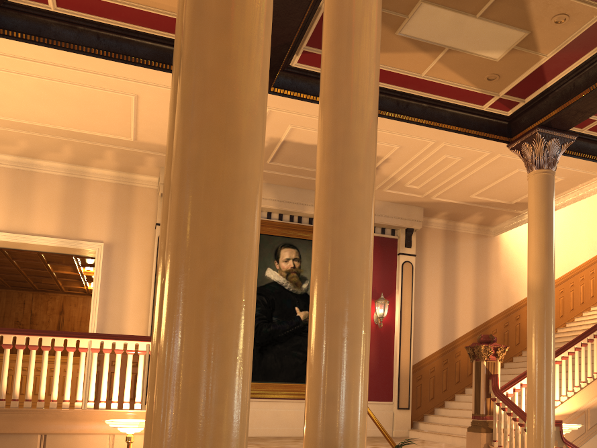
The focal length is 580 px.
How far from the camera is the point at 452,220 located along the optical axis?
13119 millimetres

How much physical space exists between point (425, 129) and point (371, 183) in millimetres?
5936

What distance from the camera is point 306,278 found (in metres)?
11.7

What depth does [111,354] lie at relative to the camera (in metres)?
10.5

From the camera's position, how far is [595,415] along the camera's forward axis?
8630mm

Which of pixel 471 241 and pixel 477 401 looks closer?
pixel 477 401

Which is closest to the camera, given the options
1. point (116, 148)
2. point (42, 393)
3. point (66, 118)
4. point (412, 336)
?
point (42, 393)

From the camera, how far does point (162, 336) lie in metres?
2.13

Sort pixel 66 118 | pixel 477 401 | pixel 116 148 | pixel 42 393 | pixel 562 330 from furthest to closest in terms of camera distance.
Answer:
pixel 562 330
pixel 116 148
pixel 66 118
pixel 477 401
pixel 42 393

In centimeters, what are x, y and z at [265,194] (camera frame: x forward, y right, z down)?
(1148, -62, -54)

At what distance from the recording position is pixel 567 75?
7.13m

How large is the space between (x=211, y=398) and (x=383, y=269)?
34.1ft

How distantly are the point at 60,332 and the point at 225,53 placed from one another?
5.52 meters

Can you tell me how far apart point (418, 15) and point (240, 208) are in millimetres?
4818

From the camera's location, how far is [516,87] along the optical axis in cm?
751

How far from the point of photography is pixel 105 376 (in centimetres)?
691

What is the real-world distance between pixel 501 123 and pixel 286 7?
3771 millimetres

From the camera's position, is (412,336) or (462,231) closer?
(412,336)

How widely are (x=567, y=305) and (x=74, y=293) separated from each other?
1243 cm

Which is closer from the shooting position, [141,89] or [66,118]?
[141,89]

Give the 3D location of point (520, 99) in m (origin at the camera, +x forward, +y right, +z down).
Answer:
(7.75, 2.85, -1.60)

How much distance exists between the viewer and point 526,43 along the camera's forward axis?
6650 mm

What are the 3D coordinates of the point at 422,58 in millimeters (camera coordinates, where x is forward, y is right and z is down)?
(7079, 1409, -1875)
